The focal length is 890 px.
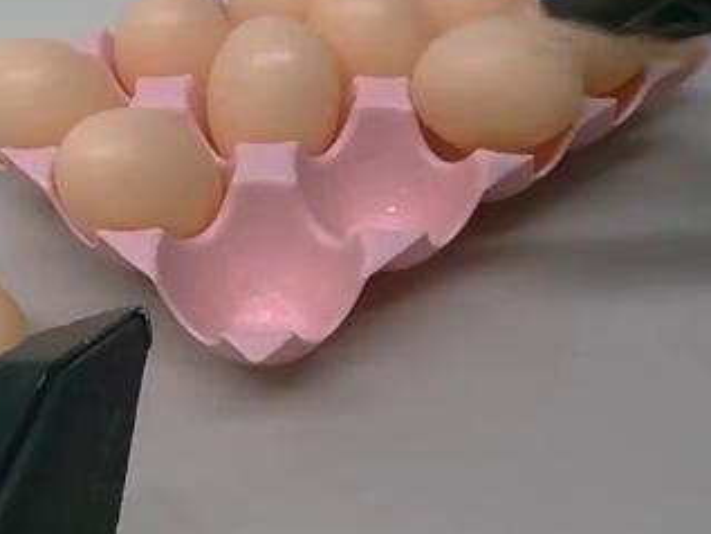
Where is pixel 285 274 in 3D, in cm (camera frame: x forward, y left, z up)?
(22.6, 1.8, -0.2)

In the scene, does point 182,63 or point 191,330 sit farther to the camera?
point 182,63

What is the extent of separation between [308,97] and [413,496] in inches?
4.46

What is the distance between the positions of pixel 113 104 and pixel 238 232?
0.060 metres

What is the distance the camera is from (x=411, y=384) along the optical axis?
221mm

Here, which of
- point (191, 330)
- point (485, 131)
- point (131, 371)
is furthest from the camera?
point (485, 131)

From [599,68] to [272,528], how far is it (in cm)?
17.0

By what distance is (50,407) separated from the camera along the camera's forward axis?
0.073m

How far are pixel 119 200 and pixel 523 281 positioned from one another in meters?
0.113

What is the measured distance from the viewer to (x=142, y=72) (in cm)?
26.3

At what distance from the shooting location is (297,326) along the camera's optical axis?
0.702ft

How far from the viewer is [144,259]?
209 millimetres

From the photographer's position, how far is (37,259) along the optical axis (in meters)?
0.247

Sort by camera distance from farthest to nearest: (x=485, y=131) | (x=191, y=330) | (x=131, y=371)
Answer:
1. (x=485, y=131)
2. (x=191, y=330)
3. (x=131, y=371)

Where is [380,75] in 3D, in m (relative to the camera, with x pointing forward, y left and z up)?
(0.263, -0.007, 0.057)

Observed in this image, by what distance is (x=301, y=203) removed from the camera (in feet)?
0.762

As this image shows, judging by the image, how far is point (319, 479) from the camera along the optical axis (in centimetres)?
19.7

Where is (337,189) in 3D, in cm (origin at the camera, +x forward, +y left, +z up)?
(24.6, 0.5, 2.1)

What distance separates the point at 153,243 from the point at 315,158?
0.055m

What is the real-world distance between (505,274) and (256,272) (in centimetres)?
7.4

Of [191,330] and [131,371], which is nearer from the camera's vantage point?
[131,371]

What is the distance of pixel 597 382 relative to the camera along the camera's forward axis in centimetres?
22.4

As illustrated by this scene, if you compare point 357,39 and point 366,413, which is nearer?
point 366,413
